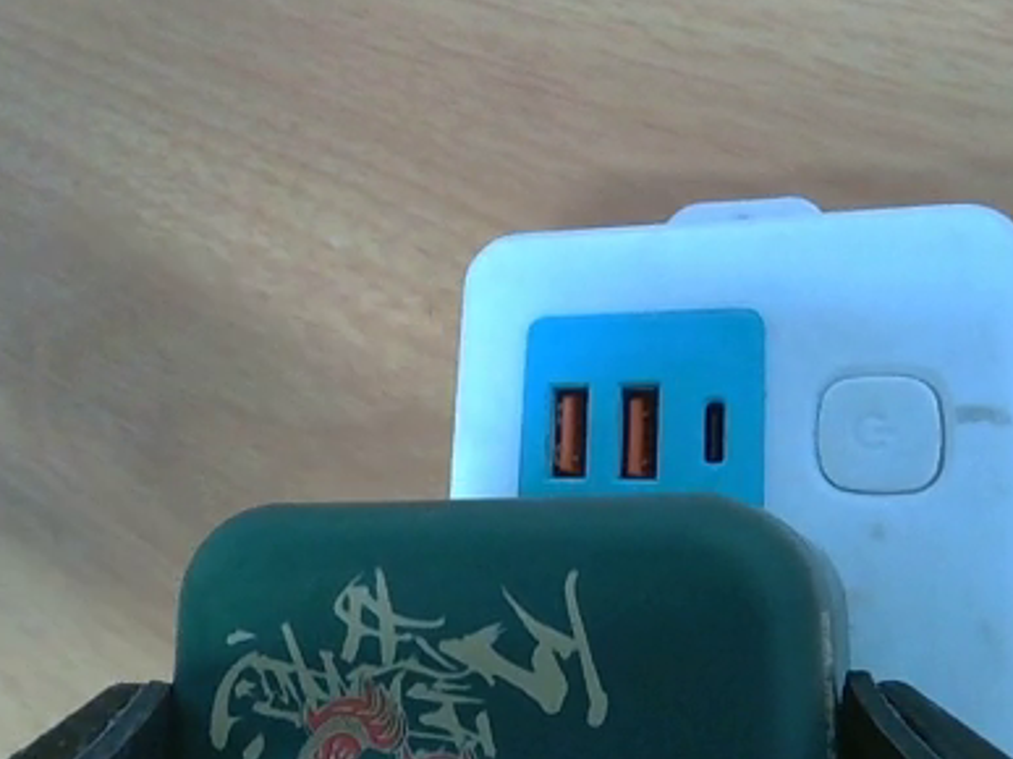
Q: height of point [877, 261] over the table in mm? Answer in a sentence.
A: Measured up from the table, point [877, 261] is at 31 mm.
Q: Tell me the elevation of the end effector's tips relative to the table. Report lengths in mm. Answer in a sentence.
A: To bring its tips level with the table, the hand must descend 73 mm.
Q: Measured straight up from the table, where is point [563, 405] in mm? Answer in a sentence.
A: Point [563, 405] is 31 mm above the table.
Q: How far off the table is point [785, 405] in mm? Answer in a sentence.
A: Measured up from the table, point [785, 405] is at 31 mm.
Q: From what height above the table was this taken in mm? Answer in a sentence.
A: The camera is 168 mm above the table.
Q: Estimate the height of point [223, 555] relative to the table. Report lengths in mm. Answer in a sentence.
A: Relative to the table, the height of point [223, 555] is 91 mm.
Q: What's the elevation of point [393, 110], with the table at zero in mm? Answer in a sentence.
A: Point [393, 110] is 0 mm above the table.
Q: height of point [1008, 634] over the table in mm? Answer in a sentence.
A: Point [1008, 634] is 31 mm above the table.
